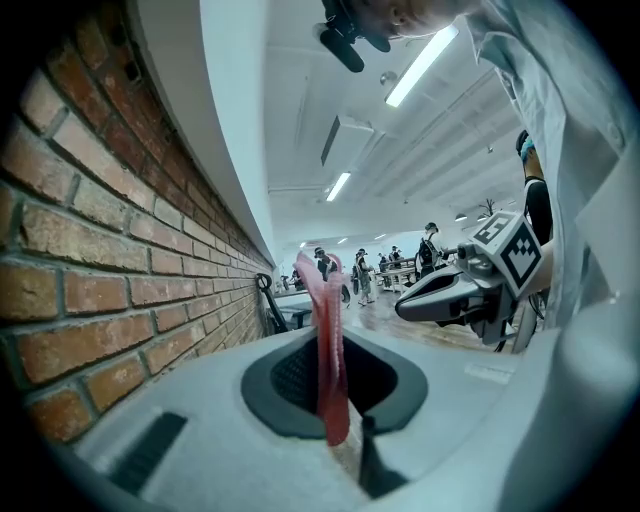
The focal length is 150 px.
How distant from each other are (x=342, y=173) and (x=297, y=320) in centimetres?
261.2

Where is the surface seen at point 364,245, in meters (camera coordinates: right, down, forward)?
(1.413, -0.309, 5.186)

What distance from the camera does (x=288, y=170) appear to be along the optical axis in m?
2.932

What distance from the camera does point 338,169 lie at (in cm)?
254.0

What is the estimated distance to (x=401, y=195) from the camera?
4.591 metres

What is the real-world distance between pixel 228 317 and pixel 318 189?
3301 millimetres

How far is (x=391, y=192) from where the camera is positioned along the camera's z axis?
4.393 m

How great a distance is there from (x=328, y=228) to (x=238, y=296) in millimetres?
3931

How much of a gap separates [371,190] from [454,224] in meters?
3.824

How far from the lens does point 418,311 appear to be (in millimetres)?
165

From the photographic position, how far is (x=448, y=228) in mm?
4777

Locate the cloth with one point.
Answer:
(328, 346)

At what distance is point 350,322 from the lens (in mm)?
2910

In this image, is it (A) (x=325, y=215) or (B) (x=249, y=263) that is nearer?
(B) (x=249, y=263)

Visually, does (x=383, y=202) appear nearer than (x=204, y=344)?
No

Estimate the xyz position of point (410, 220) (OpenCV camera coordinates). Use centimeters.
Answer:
(300.9, -118.2, 479.1)

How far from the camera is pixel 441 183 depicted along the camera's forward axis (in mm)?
3743
